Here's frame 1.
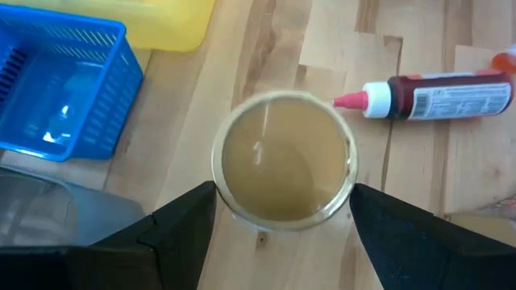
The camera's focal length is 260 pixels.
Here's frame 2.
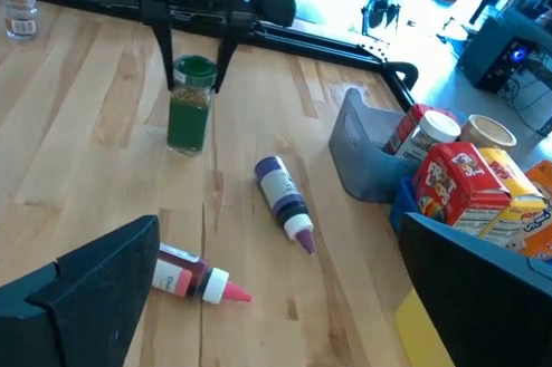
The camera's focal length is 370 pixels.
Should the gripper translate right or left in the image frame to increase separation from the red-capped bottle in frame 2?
Right.
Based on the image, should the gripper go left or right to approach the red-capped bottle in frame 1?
Right.
